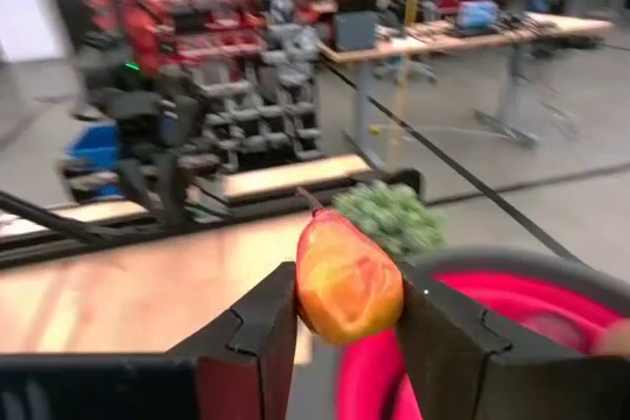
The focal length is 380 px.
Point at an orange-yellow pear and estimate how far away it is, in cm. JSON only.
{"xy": [348, 274], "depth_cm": 8.8}
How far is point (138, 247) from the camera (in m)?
0.633
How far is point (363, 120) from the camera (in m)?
2.789
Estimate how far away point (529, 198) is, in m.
2.150
